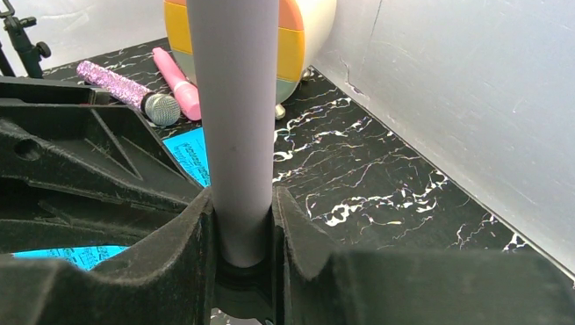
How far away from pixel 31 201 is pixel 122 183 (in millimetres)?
40

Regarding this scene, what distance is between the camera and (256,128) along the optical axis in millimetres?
95

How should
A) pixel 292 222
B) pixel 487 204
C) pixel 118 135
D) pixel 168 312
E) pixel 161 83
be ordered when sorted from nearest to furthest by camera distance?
pixel 168 312 → pixel 292 222 → pixel 118 135 → pixel 487 204 → pixel 161 83

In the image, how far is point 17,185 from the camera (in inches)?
5.92

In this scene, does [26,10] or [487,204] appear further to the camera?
[26,10]

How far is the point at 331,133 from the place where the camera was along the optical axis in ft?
2.049

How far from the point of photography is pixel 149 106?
584mm

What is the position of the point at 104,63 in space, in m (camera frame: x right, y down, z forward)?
(-0.366, -0.197, 0.729)

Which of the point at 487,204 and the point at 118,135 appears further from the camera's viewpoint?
the point at 487,204

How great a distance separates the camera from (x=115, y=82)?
0.634 meters

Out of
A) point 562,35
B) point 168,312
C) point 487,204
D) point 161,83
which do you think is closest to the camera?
point 168,312

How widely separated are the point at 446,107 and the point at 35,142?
538mm

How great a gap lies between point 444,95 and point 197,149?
37.3cm

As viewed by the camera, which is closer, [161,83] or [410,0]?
[410,0]

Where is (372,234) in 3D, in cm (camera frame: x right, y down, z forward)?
(10.8, 9.2, 49.6)

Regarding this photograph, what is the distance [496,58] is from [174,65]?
514 millimetres

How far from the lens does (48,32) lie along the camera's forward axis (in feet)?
2.264

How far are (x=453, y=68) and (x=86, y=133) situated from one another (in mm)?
496

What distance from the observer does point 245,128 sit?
0.307ft

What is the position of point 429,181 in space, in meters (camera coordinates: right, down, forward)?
(0.205, 0.027, 0.565)

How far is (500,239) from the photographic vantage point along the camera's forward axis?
0.505 m

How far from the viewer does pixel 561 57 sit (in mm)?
420

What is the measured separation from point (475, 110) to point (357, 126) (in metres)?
0.179
